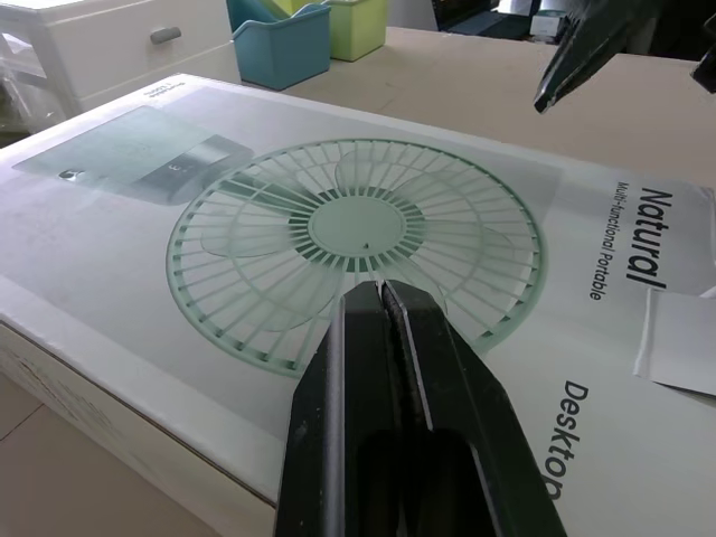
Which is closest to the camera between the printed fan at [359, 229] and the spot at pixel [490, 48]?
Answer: the printed fan at [359, 229]
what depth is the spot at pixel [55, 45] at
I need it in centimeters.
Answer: approx. 28.4cm
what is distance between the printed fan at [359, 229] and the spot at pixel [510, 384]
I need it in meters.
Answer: approx. 0.062m
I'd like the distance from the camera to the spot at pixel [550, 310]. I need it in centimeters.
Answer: approx. 10.7cm
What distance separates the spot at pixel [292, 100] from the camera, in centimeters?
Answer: approx. 20.4cm
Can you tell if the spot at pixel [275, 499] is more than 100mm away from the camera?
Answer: nope
